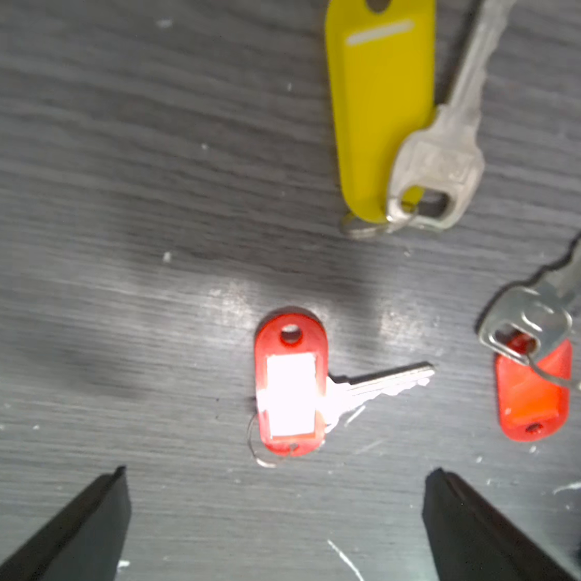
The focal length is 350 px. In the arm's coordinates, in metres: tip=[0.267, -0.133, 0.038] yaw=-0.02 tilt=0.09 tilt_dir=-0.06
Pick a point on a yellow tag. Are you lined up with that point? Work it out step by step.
Yellow tag: pixel (380, 46)
Spot straight below the gripper: (262, 435)
Error right in the picture ≈ 0.024 m
Error up in the picture ≈ 0.100 m
Picture right, in the arm's axes = (cos(yaw), sin(yaw)) = (cos(-0.02), sin(-0.02)) = (1.000, -0.020)
Picture up, in the arm's axes = (-sin(yaw), cos(yaw)) = (0.020, 1.000)
Move = error right * picture right + error up * picture up = 0.024 * (1.000, -0.020) + 0.100 * (0.020, 1.000) = (0.026, 0.100) m
Target = tip + move = (0.267, -0.133) + (0.026, 0.100) = (0.293, -0.033) m
Distance to move = sqrt(0.026^2 + 0.100^2) = 0.103 m
Lined up (within 0.02 m)? 0.103 >= 0.02, so no
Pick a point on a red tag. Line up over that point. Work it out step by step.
Red tag: pixel (289, 343)
Spot straight below the gripper: (262, 435)
Error right in the picture ≈ 0.008 m
Error up in the picture ≈ 0.031 m
Picture right, in the arm's axes = (cos(yaw), sin(yaw)) = (cos(-0.02), sin(-0.02)) = (1.000, -0.020)
Picture up, in the arm's axes = (-sin(yaw), cos(yaw)) = (0.020, 1.000)
Move = error right * picture right + error up * picture up = 0.008 * (1.000, -0.020) + 0.031 * (0.020, 1.000) = (0.009, 0.031) m
Target = tip + move = (0.267, -0.133) + (0.009, 0.031) = (0.276, -0.102) m
Distance to move = sqrt(0.009^2 + 0.031^2) = 0.032 m
Lined up to begin with (within 0.02 m)? 0.032 >= 0.02, so no
